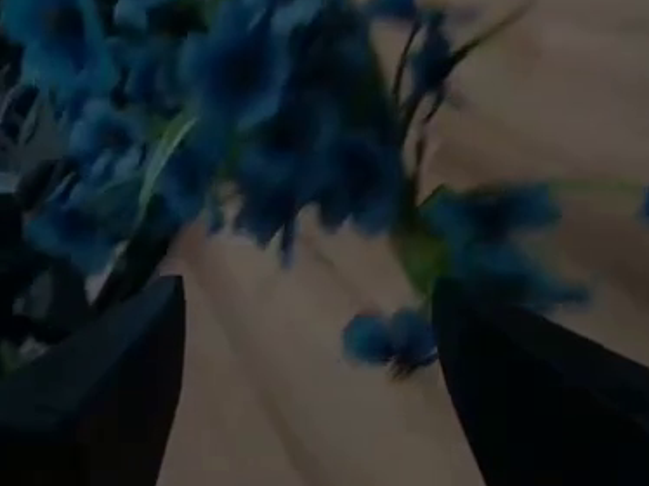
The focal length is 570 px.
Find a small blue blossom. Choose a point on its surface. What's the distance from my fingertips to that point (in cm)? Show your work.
Where the fingertips would meet: pixel (316, 298), depth ≈ 10.9 cm
Small blue blossom: pixel (235, 59), depth ≈ 16.1 cm
Forward = object depth - fingertip depth = 16.1 - 10.9 = 5.2 cm
Right of the fingertips ≈ -1.8 cm
Down from the fingertips ≈ -5.9 cm
Total distance = √(forward² + right² + down²) = √(5.2² + (-1.8)² + (-5.9)²) = 8.1 cm
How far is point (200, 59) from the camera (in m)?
0.16
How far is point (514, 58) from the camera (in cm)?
42.8
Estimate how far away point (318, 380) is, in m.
0.46
